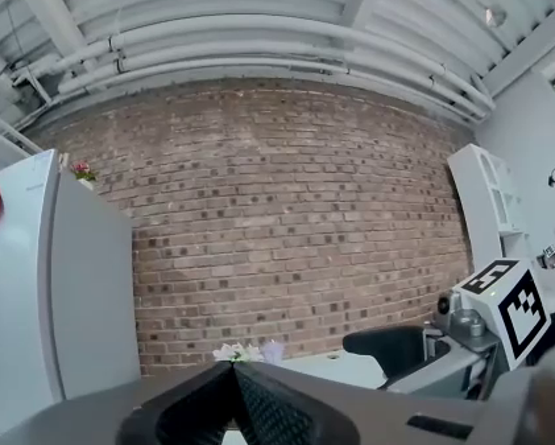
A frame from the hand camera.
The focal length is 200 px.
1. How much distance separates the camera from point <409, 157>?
~56.6 in
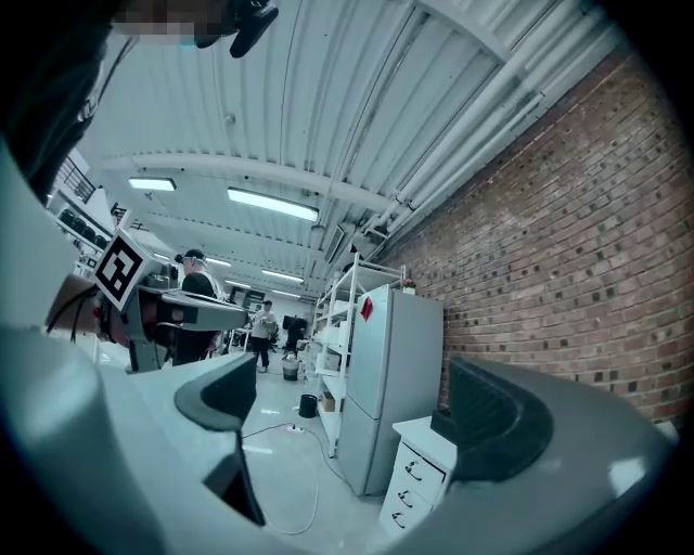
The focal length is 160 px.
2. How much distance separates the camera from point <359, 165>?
~64.3 in
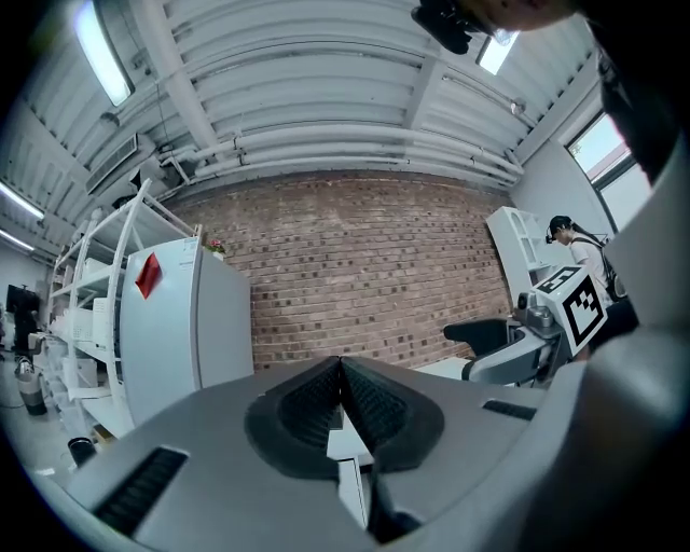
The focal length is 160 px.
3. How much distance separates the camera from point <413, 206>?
~54.5 in
